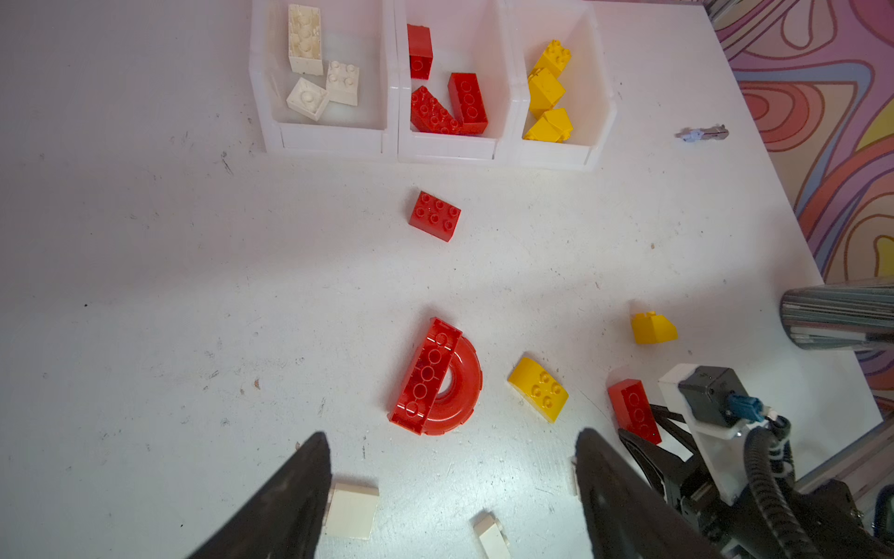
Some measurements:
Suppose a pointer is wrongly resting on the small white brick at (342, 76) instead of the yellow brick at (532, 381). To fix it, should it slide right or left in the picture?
right
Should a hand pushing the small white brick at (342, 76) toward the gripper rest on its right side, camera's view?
no
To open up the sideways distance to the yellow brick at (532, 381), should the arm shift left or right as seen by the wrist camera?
left
